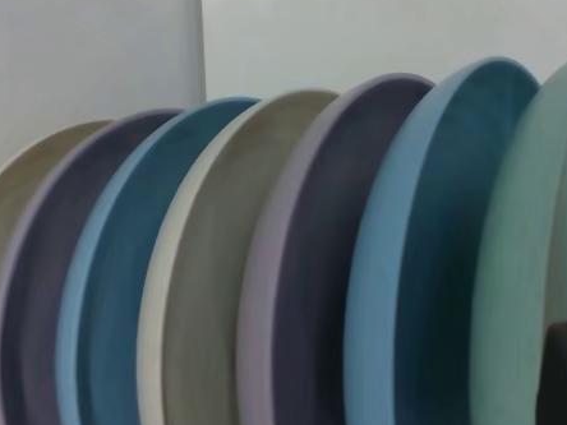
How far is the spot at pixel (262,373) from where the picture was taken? 20.8 centimeters.
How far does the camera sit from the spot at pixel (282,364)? 21.0 centimeters.
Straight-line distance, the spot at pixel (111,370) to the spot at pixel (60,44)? 20.9 centimeters.
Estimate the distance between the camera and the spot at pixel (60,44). 40.0 centimeters.
